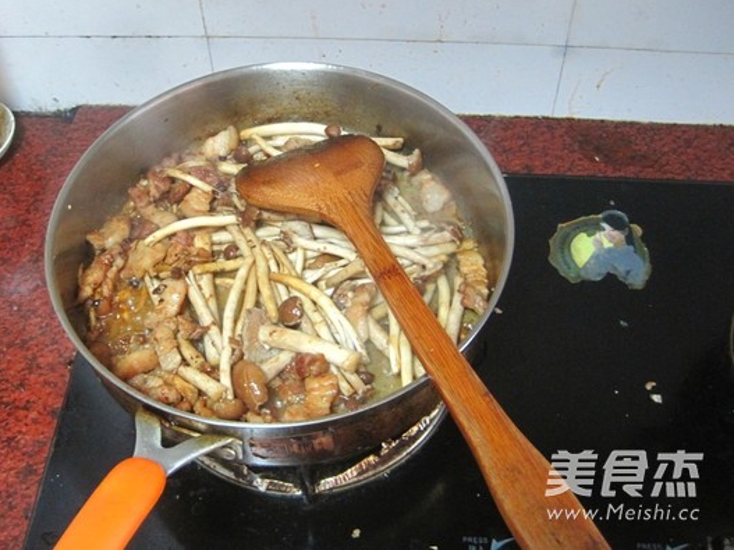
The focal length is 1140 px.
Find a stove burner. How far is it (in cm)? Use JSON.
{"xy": [330, 471], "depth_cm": 69.0}
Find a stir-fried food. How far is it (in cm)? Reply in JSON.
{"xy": [268, 287], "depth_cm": 73.7}
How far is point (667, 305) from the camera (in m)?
0.759
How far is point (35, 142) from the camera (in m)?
0.889
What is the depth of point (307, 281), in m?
0.748
